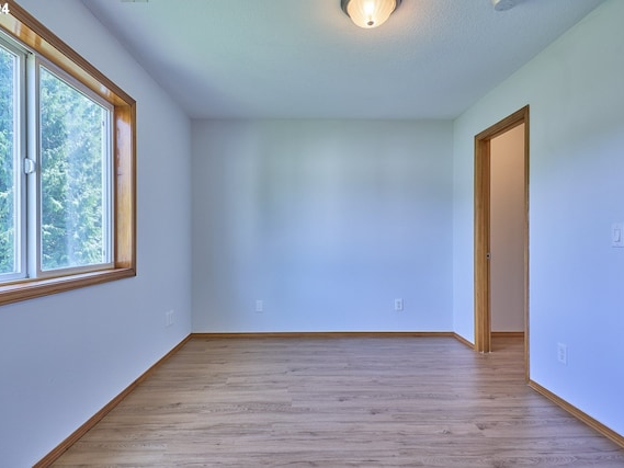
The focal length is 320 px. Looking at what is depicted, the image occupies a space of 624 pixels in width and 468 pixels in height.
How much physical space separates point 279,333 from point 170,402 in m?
1.54

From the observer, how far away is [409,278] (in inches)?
142

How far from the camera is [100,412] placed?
192cm

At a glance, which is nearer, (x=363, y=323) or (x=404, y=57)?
(x=404, y=57)

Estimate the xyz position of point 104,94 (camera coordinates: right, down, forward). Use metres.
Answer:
(-1.39, -0.93, 2.14)

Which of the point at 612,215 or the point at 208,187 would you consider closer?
the point at 612,215

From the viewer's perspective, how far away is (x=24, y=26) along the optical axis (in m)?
1.44

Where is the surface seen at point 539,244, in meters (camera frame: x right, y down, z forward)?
(1.63, 0.08, 2.31)

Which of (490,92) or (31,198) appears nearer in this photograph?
(31,198)

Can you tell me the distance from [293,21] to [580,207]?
2050mm

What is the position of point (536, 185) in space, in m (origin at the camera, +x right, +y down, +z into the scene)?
(1.63, -0.35, 2.34)

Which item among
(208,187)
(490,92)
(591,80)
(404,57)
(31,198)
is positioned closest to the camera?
(31,198)

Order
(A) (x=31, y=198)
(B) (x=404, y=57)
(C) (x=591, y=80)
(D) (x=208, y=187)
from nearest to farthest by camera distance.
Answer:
(A) (x=31, y=198)
(C) (x=591, y=80)
(B) (x=404, y=57)
(D) (x=208, y=187)

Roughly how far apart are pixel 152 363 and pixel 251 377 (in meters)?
0.84

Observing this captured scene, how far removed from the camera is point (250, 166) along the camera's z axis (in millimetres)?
3559

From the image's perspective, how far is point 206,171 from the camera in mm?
3545

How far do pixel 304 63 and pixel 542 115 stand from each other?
1727 millimetres

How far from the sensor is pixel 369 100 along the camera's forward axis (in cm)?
302

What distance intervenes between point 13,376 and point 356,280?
9.36 ft

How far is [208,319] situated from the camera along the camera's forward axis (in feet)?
11.6

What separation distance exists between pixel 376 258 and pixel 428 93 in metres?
1.72

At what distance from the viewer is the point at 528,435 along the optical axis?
1.80m

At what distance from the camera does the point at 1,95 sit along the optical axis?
1.47m
